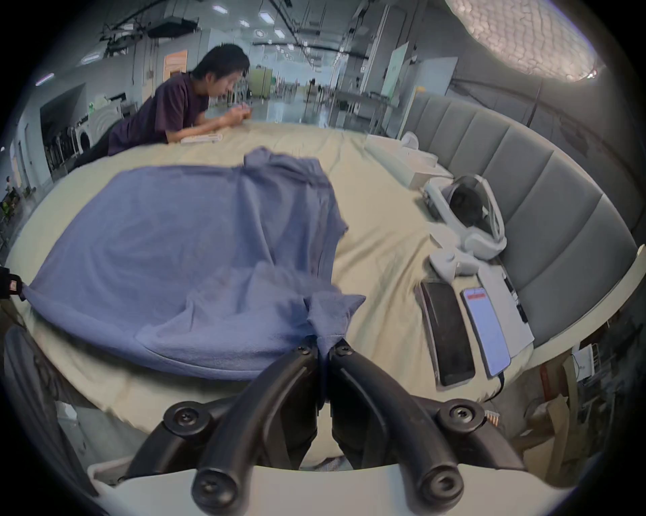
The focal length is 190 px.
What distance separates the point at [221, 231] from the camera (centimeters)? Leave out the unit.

25.9

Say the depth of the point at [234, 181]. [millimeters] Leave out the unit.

347

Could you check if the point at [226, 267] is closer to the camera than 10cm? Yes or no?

no

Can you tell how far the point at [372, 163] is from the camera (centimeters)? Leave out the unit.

55.2

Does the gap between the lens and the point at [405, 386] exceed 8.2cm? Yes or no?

yes

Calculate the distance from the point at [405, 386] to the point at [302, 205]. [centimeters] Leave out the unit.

30.3

